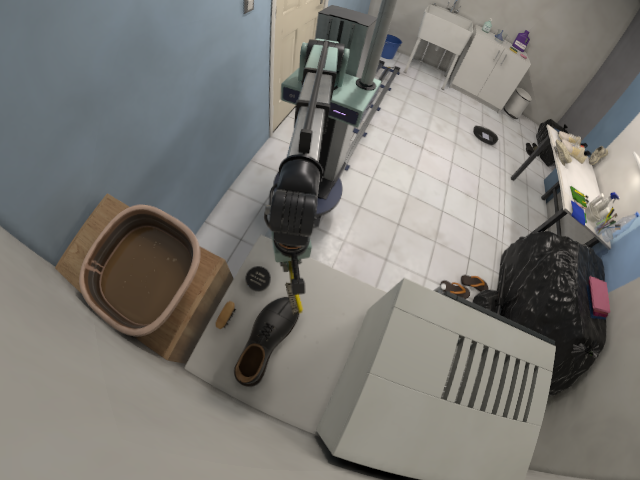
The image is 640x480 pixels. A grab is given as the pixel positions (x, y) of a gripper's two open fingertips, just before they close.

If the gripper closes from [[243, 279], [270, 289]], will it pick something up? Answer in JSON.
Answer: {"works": true}

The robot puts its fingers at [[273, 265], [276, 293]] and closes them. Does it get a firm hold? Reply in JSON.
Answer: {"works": false, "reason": "misses"}

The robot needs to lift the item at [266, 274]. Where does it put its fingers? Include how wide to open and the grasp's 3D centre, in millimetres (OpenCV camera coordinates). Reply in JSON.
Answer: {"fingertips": [[243, 278], [270, 288]], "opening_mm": 86, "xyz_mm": [-185, 129, 850]}

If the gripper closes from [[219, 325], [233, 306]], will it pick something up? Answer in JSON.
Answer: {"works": false, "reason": "too_narrow"}

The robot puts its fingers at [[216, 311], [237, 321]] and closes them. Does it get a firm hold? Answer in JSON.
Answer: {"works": true}

